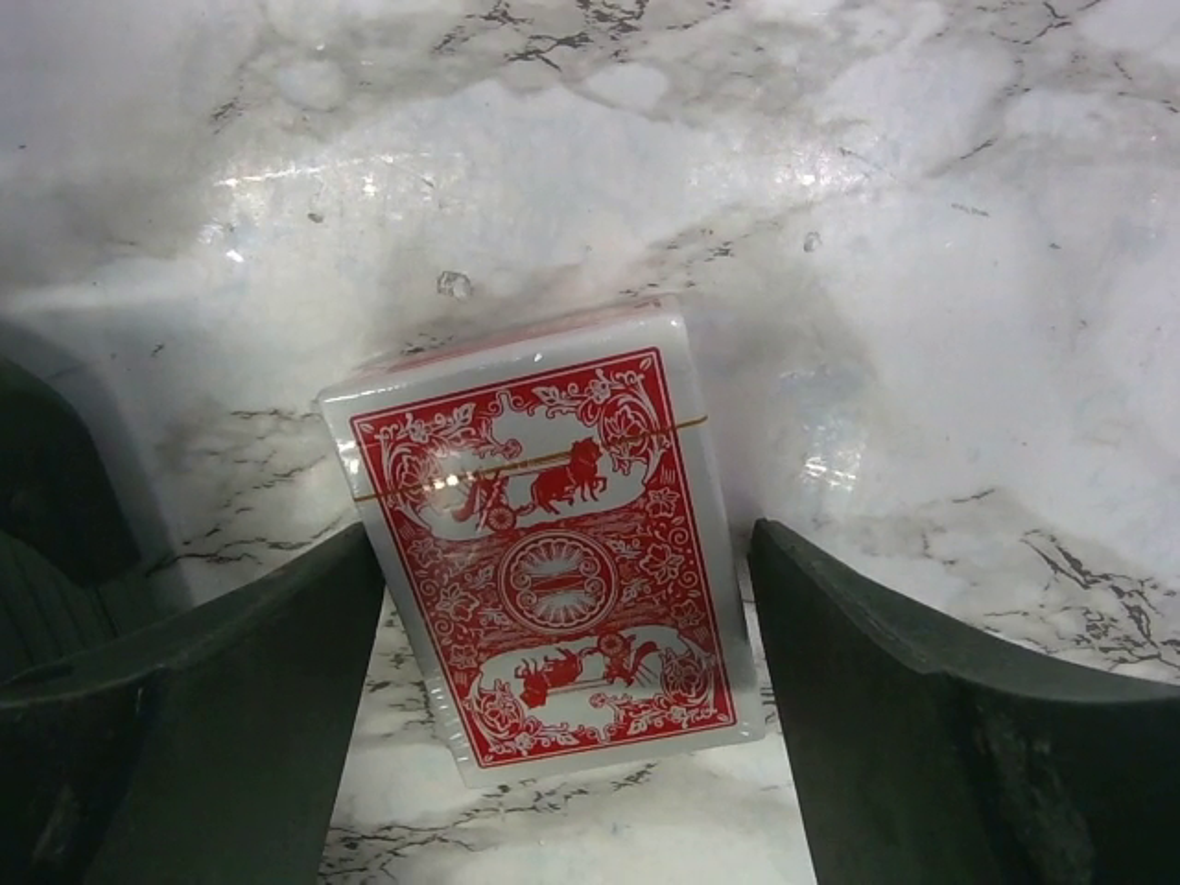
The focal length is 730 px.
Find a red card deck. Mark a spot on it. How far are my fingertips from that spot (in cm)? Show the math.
Where the fingertips would meet: at (567, 542), depth ≈ 14.9 cm
Red card deck: at (530, 469), depth ≈ 12.4 cm
Forward = object depth - fingertip depth = 12.4 - 14.9 = -2.5 cm
Right of the fingertips ≈ -0.5 cm
Down from the fingertips ≈ -1.6 cm
Straight-line distance = sqrt(forward^2 + right^2 + down^2) = sqrt((-2.5)^2 + (-0.5)^2 + (-1.6)^2) = 3.0 cm
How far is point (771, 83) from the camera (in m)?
0.123
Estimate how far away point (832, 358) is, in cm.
14.0
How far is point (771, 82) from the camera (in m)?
0.123
